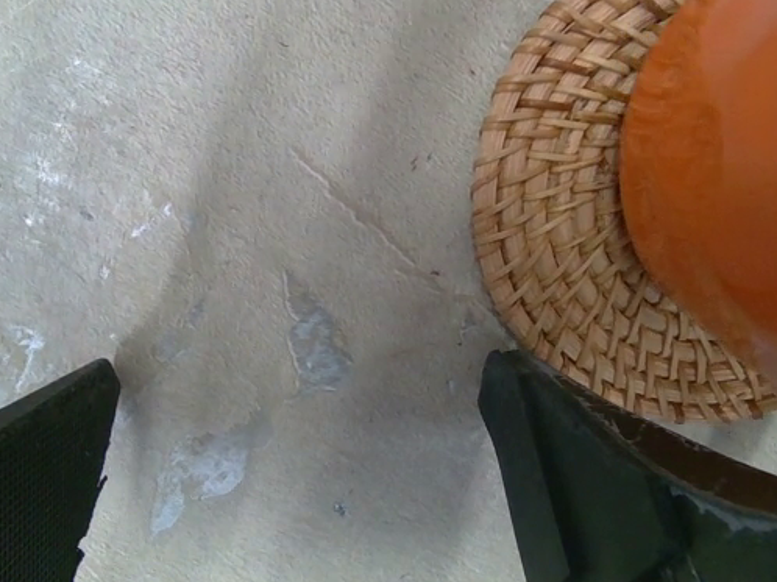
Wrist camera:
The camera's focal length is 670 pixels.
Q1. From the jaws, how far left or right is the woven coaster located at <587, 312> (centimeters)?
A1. right by 6.0 cm

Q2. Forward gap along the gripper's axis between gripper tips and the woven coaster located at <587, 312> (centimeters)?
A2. 0.7 cm

